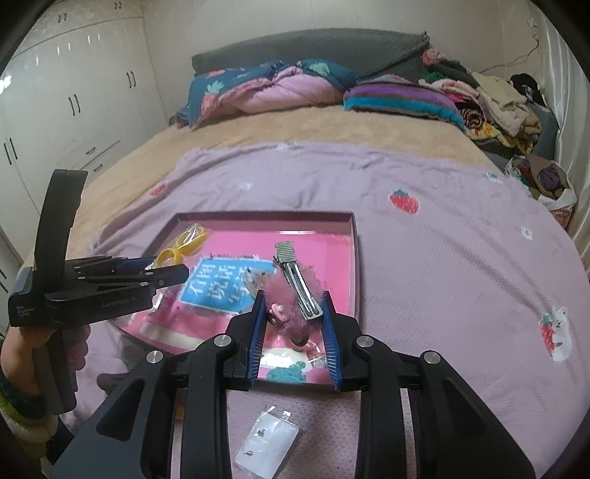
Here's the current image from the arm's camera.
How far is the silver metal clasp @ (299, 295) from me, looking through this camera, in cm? Roughly 11.3 cm
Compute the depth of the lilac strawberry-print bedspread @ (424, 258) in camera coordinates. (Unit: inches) Roughly 10.6 in
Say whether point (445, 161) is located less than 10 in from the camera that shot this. No
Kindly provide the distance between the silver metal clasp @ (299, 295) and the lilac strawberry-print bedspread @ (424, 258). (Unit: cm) Roughly 23.3 cm
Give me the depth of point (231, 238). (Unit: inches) Roughly 13.7 in
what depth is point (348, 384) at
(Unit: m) Roughly 0.063 m
